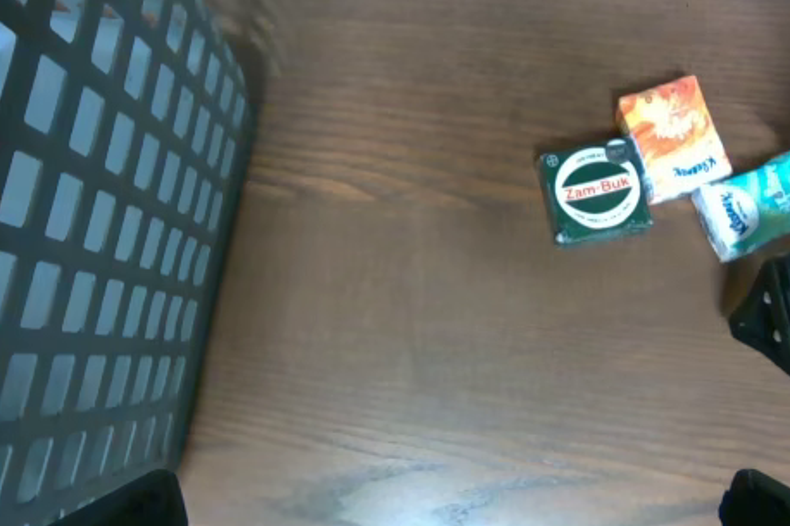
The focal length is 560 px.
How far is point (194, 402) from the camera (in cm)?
39.7
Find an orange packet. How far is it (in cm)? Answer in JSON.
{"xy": [663, 112], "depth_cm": 37.2}
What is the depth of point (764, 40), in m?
0.402
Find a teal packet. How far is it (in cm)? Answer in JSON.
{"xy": [771, 202], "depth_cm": 35.4}
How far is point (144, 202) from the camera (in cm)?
27.2
